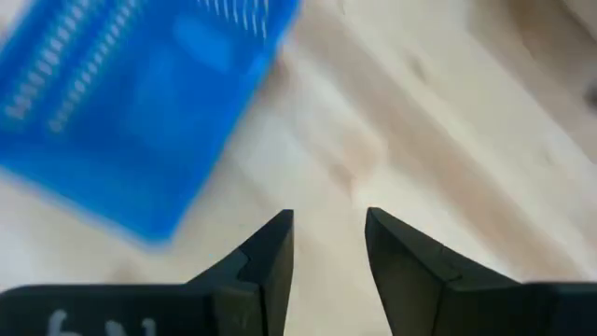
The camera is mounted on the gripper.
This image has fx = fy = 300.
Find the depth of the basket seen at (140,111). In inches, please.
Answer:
The basket seen at (140,111) sits about 8.1 inches away.
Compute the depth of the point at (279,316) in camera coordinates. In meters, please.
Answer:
Approximately 0.081 meters.
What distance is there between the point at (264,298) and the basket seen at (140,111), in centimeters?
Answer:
Just about 18.8 centimeters.
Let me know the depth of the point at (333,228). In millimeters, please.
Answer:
Its depth is about 212 millimeters.
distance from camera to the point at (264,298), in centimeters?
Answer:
The depth is 6.3 centimeters.
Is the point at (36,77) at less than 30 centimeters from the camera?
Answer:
Yes.
